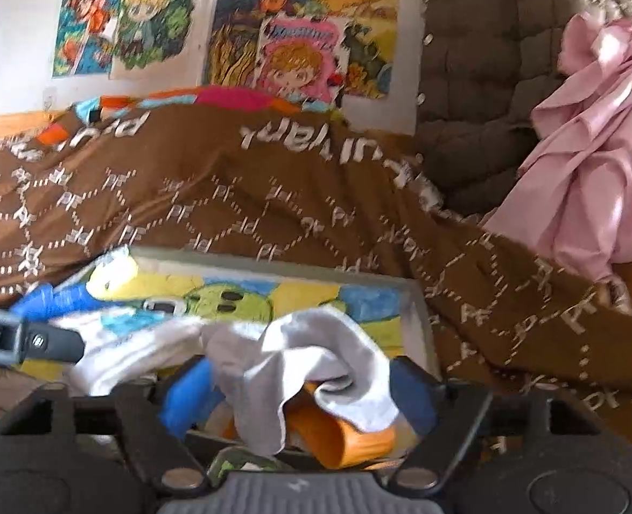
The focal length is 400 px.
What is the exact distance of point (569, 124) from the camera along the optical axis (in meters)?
0.39

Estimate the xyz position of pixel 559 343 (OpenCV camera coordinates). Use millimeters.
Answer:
(180, 62, 250)

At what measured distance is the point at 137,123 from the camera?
2.153 ft

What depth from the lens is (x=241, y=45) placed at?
1012 mm

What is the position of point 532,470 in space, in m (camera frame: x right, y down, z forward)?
(0.036, 0.035, 0.052)

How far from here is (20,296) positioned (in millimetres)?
343

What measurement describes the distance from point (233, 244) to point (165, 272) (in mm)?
98

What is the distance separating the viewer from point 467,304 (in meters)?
0.39

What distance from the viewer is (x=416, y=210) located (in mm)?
548

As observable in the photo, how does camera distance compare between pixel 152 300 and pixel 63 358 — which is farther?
pixel 152 300

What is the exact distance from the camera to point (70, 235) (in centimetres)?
47.1

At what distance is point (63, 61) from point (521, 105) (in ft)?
4.35

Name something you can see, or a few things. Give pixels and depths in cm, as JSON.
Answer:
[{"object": "grey-white cloth", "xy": [311, 361], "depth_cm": 20.4}]

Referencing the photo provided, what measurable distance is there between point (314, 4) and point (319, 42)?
12.3 centimetres

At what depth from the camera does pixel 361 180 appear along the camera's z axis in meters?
0.58

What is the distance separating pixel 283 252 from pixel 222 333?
0.25 meters

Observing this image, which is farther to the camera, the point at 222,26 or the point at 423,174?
the point at 222,26

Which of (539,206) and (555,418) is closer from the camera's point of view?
(555,418)
